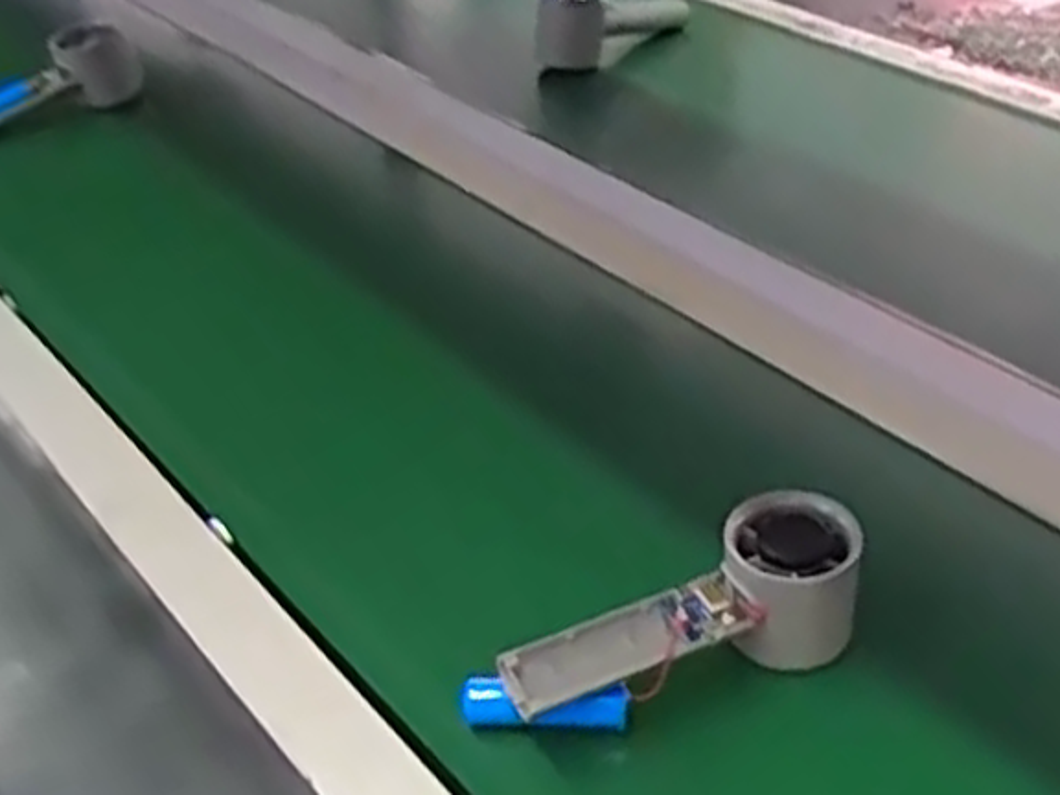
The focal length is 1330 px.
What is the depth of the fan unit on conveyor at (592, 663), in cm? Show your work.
Opposite edges: (464, 683), (862, 559)
Real size ~ 17.6 cm
Apparent size = sqrt((862 - 464)**2 + (683 - 559)**2) = 417 px
Depth = focal length * real size / apparent size = 1330 * 17.6 / 417 = 56.1 cm
